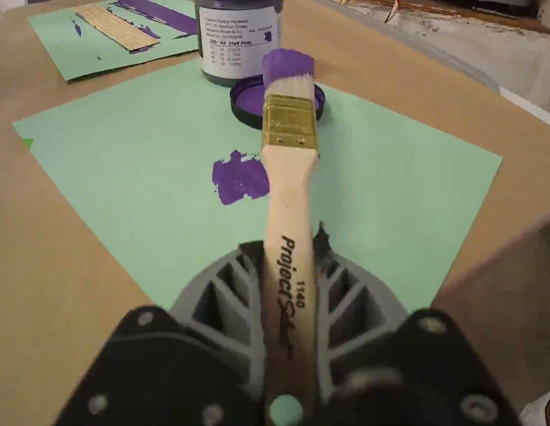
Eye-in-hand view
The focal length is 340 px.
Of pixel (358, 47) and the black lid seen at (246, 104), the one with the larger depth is pixel (358, 47).
